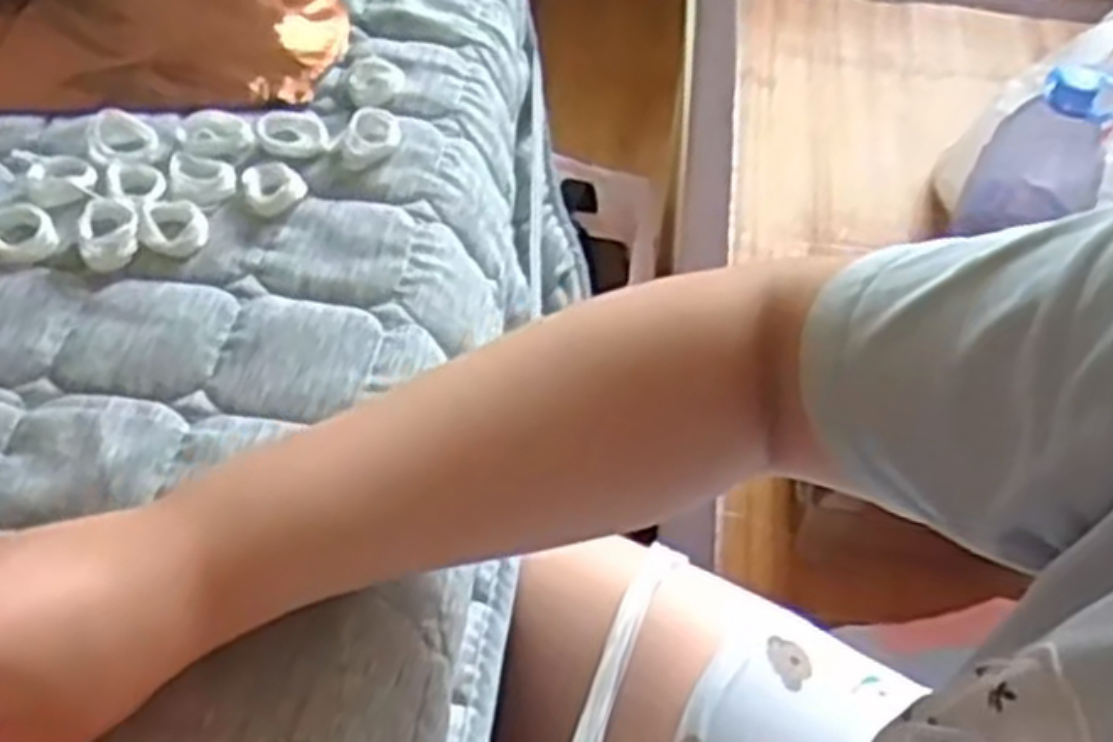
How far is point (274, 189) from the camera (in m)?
0.55
